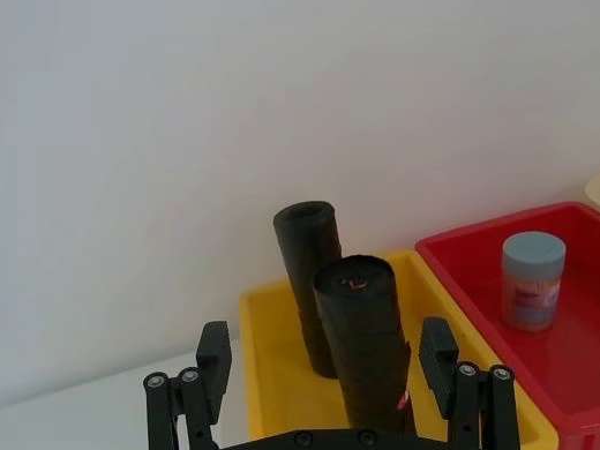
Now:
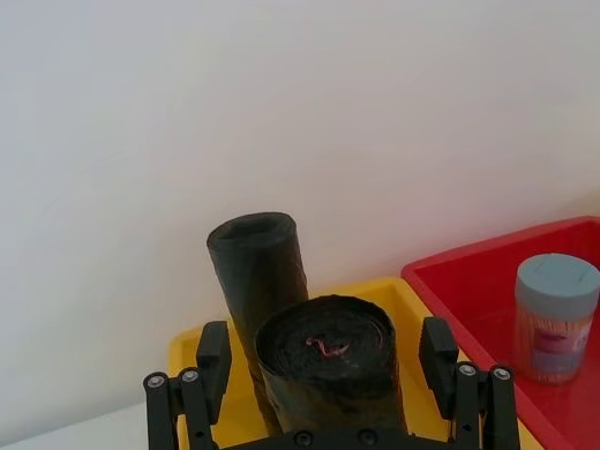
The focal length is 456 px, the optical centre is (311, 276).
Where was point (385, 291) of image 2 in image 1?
[402, 259]
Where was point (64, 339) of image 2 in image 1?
[158, 296]
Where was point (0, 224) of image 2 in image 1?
[122, 210]
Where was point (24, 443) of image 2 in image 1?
[128, 374]
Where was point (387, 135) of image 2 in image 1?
[403, 139]
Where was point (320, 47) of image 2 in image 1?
[351, 76]
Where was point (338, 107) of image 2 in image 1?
[365, 119]
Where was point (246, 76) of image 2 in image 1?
[296, 100]
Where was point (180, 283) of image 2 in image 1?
[244, 254]
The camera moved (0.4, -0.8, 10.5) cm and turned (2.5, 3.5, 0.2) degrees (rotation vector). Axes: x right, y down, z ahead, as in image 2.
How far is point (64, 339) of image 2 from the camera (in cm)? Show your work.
Same point in image 1: (158, 296)
Lens distortion: small
Without the rotation = (158, 296) rotated by (-2.5, -3.5, -0.2) degrees = (126, 317)
Shift in x = 126 - 64 = 62 px
Pixels from centre = 126 - 311 = -185 px
Depth = (focal length * move right - pixels from centre * move ahead) / shift = (456 * 0.4 - (-185) * 10.5) / 62 = (182.4 - (-1942.5)) / 62 = 2124.9 / 62 = 34.3 cm
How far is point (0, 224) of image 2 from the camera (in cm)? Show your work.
Same point in image 1: (122, 210)
Lens distortion: small
Without the rotation = (122, 210) rotated by (-2.5, -3.5, -0.2) degrees = (89, 229)
Shift in x = 89 - 0 = 89 px
Pixels from centre = 89 - 311 = -222 px
Depth = (focal length * move right - pixels from centre * move ahead) / shift = (456 * 0.4 - (-222) * 10.5) / 89 = (182.4 - (-2331)) / 89 = 2513.4 / 89 = 28.2 cm
